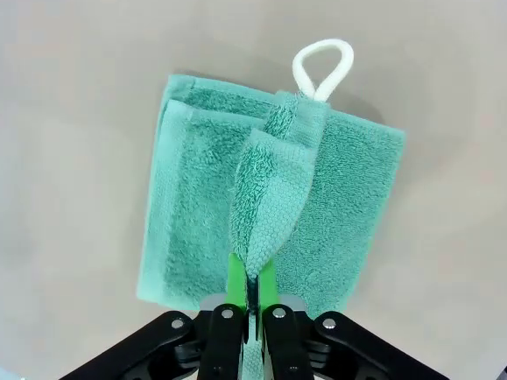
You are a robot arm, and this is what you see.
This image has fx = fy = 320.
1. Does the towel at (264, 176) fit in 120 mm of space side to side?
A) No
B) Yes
B
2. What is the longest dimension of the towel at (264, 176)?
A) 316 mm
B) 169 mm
B
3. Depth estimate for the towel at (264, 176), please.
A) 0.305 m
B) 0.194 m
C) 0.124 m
C
